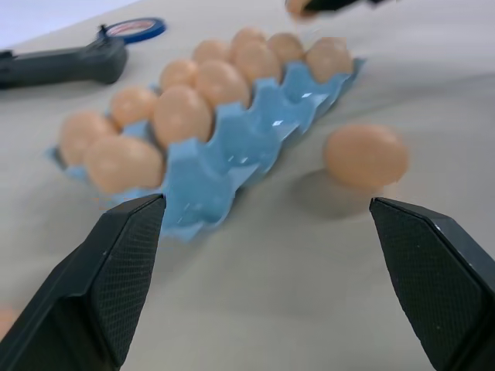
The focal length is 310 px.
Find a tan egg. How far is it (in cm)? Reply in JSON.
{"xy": [122, 164], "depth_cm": 17.4}
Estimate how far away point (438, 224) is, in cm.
7.3
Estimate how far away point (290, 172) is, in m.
0.216
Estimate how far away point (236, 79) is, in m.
0.229
